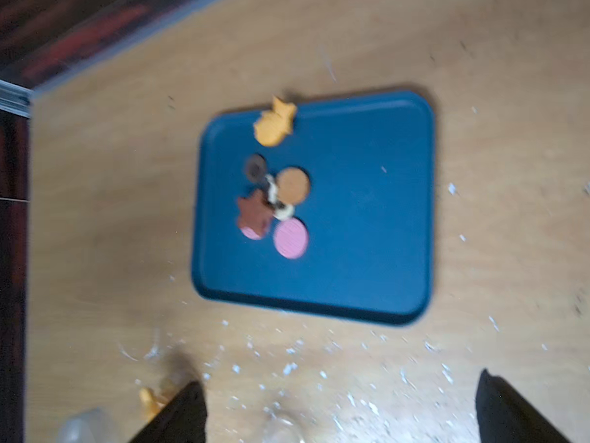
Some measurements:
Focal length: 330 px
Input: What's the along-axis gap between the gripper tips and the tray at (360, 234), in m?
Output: 0.240 m
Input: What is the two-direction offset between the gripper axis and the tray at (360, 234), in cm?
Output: right 2.2 cm and down 9.0 cm
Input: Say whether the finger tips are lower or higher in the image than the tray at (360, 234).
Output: lower
